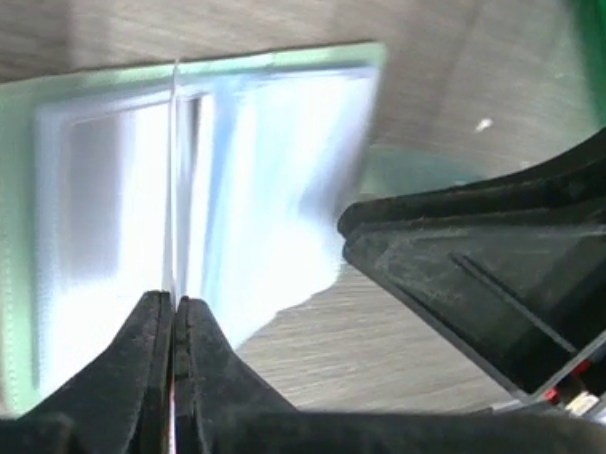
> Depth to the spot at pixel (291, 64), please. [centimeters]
~23.7 cm.
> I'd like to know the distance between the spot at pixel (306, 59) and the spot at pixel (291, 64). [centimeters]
~0.7 cm.
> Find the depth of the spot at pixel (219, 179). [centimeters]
~22.7 cm.
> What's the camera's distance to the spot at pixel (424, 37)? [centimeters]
~28.9 cm.
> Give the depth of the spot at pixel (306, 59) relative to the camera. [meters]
~0.241 m.
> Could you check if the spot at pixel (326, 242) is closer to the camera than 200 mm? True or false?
False.
